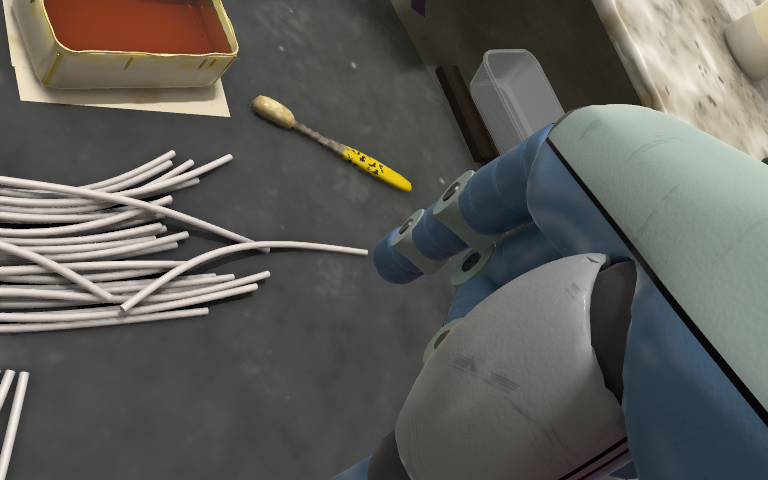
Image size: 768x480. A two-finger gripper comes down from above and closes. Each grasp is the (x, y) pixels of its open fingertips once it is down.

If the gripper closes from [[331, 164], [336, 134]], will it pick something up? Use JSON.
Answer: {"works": true}

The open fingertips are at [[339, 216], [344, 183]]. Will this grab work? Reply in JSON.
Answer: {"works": false, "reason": "misses"}

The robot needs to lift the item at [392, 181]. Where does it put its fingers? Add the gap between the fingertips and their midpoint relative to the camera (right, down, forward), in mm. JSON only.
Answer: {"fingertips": [[332, 163], [335, 136]], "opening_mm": 34, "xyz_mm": [-48, -87, 657]}

